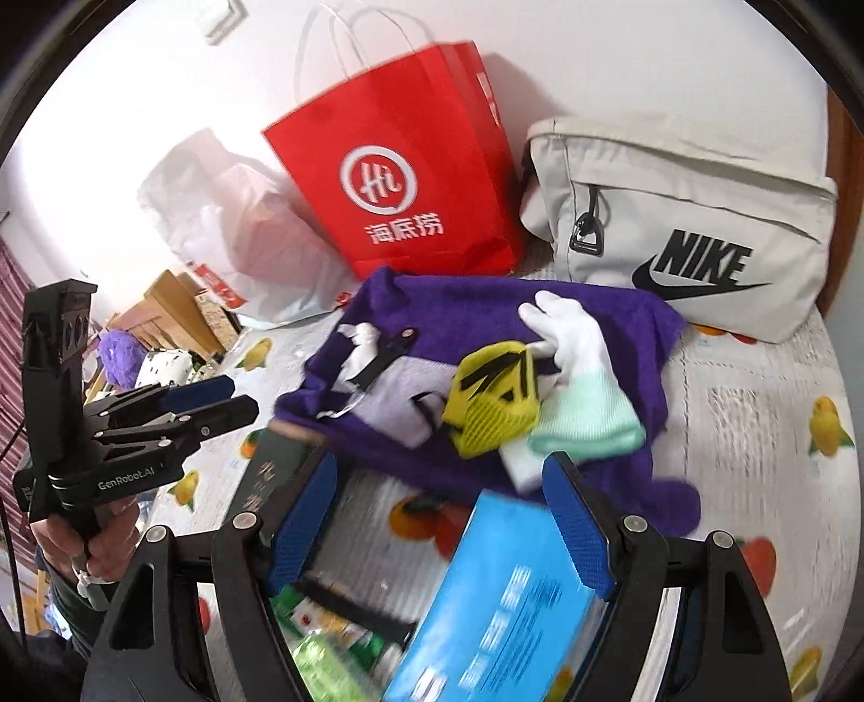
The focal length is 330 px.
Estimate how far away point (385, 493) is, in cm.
27.3
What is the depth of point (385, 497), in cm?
27.1
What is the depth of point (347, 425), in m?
0.318
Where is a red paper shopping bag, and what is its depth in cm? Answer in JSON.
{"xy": [400, 159], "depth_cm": 27.6}
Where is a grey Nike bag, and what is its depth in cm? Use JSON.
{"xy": [682, 213], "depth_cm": 19.5}
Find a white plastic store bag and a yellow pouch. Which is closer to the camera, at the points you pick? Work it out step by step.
White plastic store bag: pixel (223, 217), depth ≈ 31.0 cm
Yellow pouch: pixel (493, 405), depth ≈ 20.4 cm
Comparison: 20.4 < 31.0
Answer: yellow pouch
